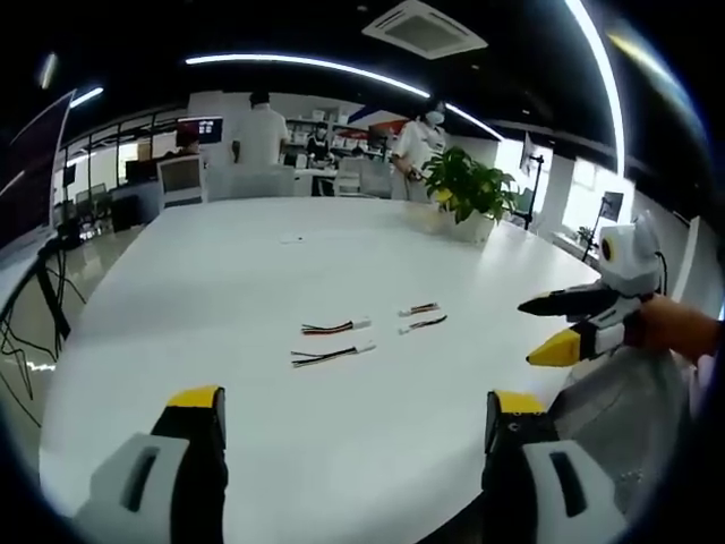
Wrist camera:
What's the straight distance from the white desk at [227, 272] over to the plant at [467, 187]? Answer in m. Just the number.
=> 0.735
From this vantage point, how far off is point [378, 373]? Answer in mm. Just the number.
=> 251
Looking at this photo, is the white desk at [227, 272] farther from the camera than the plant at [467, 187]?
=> no
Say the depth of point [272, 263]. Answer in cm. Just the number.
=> 44.4
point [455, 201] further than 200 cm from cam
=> no
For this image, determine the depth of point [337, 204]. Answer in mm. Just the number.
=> 1024
